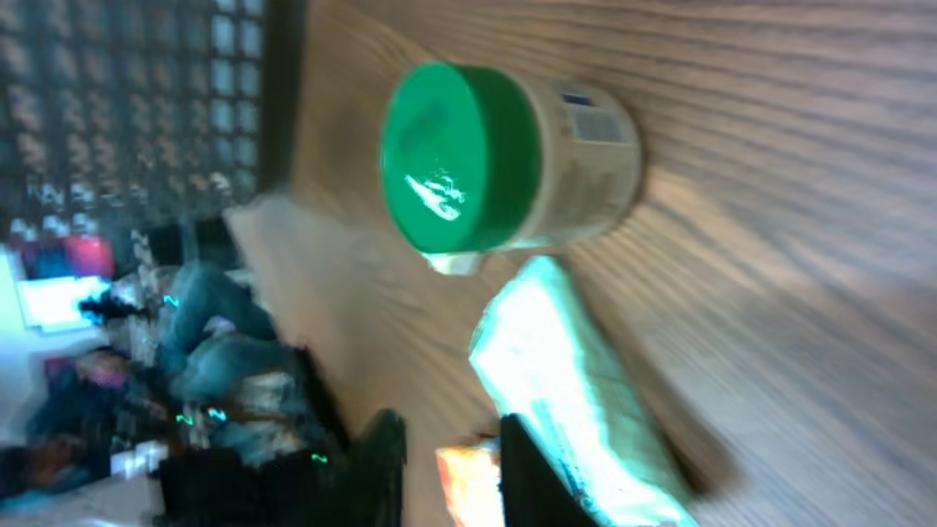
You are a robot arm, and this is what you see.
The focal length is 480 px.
Reading the photo row by row from the bottom, which of the barcoded label near 596,126 or the pale green tissue packet near 545,359 would you reach first?
Answer:
the pale green tissue packet
Seen from the camera, would moving rightward make the gripper's sideways miss of the barcoded label near 596,126 worse?
Answer:
no
